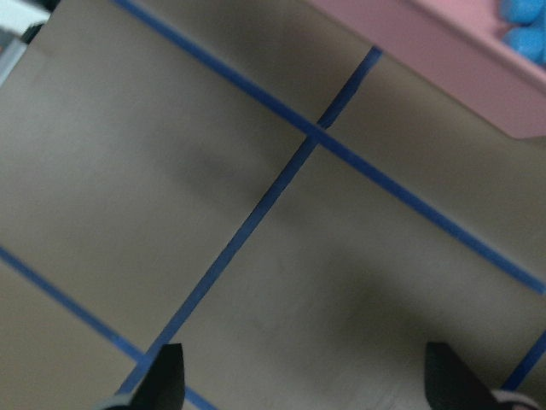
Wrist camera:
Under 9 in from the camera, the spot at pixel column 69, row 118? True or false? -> false
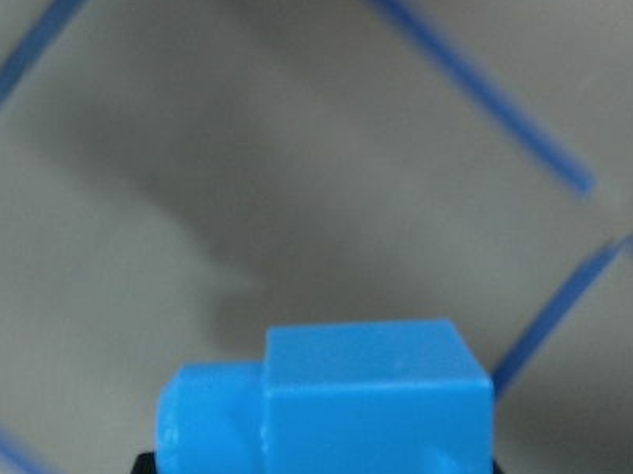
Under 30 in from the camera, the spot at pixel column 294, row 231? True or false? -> true
